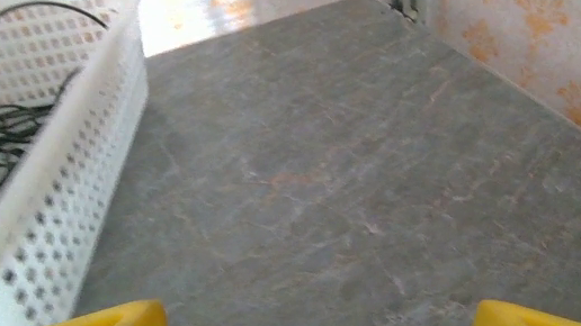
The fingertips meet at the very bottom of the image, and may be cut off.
<question>In the approach direction, what's the distance between the fingertips and the white basket near x=19, y=272? Answer in millimetres. Say it as you would aloud.</question>
<answer>Seventy-four millimetres.</answer>
<question>The gripper needs to line up with the white basket near x=19, y=272; what side-to-side move does that take? Answer in millimetres. Say it as you would aloud.</question>
<answer>Left by one hundred twenty-six millimetres.</answer>
